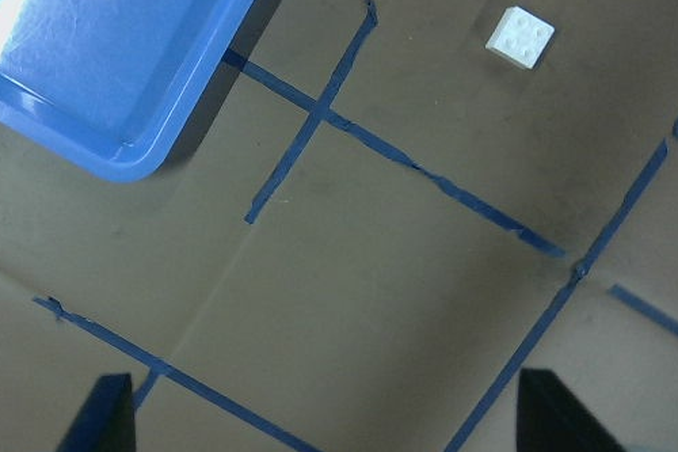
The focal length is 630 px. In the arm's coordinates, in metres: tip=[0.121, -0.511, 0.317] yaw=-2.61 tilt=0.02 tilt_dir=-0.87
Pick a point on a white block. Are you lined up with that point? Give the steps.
White block: pixel (521, 37)
Where the gripper would land: (294, 197)
Offset right in the image ≈ 0.161 m
Offset up in the image ≈ 0.114 m
Image right, in the arm's axes = (cos(yaw), sin(yaw)) = (cos(-2.61), sin(-2.61)) = (-0.862, -0.507)
Image up, in the arm's axes = (-sin(yaw), cos(yaw)) = (0.507, -0.862)
Move = offset right × image right + offset up × image up = 0.161 × (-0.862, -0.507) + 0.114 × (0.507, -0.862) = (-0.081, -0.180) m
Goal = tip + move = (0.121, -0.511) + (-0.081, -0.180) = (0.040, -0.691) m
Distance to move = √((-0.081)² + (-0.180)²) = 0.197 m
Lined up (within 0.02 m)? 0.197 ≥ 0.02, so no
